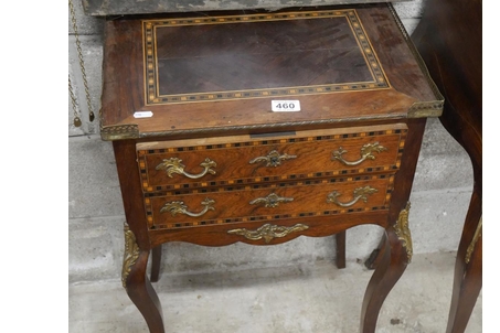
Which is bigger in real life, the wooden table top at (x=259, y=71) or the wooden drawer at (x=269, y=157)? the wooden table top
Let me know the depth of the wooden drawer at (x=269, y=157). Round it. approximately 4 ft
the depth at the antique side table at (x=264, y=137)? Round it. approximately 4 ft
